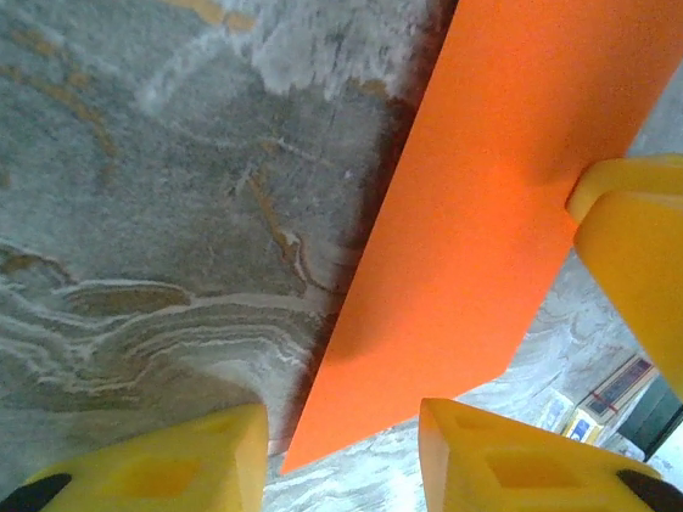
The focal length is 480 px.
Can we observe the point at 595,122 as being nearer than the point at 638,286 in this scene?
No

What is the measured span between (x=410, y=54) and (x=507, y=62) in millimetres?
24

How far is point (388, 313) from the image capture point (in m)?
0.101

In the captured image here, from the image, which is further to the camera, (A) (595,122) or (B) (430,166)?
(A) (595,122)

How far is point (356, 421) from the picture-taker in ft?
0.387

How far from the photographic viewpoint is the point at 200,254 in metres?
0.064

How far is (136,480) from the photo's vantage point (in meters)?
0.068

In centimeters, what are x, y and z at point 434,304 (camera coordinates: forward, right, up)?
(11.2, 2.1, -1.1)

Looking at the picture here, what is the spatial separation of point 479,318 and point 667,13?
3.41 inches

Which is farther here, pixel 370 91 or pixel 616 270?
pixel 616 270

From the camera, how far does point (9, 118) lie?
0.043m

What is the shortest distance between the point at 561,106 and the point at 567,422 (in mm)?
284

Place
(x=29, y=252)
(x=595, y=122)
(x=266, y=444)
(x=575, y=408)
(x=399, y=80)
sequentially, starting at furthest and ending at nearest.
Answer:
(x=575, y=408) → (x=595, y=122) → (x=266, y=444) → (x=399, y=80) → (x=29, y=252)

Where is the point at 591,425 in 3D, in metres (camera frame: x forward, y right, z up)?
(0.310, 0.161, -0.109)

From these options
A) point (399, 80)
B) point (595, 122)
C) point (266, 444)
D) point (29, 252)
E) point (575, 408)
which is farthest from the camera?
point (575, 408)

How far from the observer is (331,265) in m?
0.083

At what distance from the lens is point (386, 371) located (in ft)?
0.374

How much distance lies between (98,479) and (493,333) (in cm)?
11.6

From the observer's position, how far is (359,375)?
0.107 m

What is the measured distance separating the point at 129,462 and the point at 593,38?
0.114 m

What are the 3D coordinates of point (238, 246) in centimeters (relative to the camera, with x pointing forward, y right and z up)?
(6.7, -1.5, 0.1)

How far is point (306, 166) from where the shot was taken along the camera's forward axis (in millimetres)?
67

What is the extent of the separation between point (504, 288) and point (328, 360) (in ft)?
0.204
